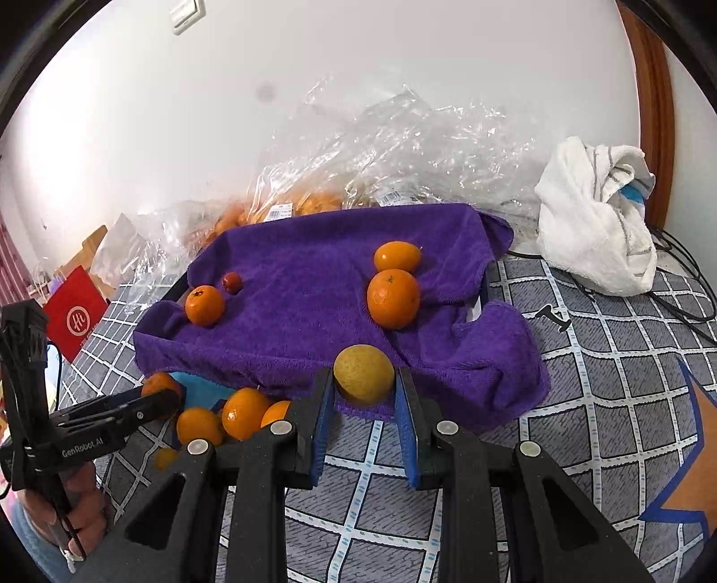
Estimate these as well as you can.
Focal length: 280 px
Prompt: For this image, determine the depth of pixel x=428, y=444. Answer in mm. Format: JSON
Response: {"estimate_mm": 71}

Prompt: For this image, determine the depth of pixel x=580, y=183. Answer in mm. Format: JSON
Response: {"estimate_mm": 169}

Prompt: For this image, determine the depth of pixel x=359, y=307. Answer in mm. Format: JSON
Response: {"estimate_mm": 220}

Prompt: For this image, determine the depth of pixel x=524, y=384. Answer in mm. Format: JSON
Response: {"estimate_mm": 126}

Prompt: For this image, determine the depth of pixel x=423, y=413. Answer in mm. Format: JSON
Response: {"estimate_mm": 84}

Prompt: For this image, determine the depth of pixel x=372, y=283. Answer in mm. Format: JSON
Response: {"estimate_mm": 189}

